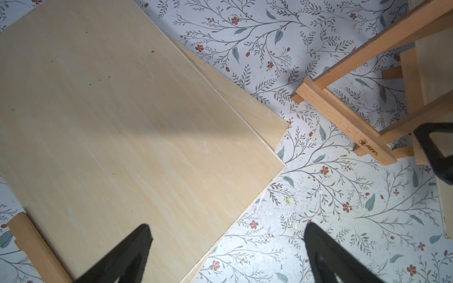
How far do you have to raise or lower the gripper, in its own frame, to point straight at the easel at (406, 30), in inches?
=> 4.3 inches up.
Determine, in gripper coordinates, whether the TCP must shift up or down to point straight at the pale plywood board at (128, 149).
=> Down.
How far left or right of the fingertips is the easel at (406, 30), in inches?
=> 7.3 inches right.
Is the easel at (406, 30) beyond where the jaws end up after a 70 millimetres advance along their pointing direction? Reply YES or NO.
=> YES.
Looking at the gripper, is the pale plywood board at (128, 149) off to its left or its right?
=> Left.
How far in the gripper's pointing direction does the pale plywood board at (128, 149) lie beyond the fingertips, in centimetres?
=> 13.6 centimetres.
